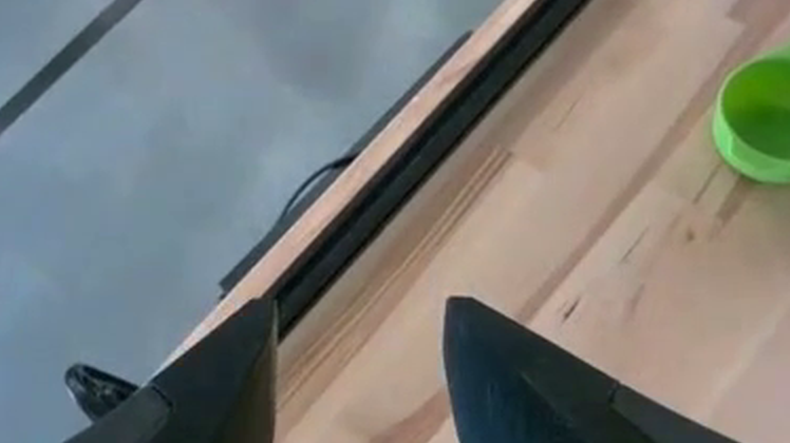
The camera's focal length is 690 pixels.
- How far to the side of the end effector does the green cup lie?
- Maybe 242 mm right.
- How far is it, along the gripper's heading, from the fingertips to the green cup?
- Around 256 mm forward.
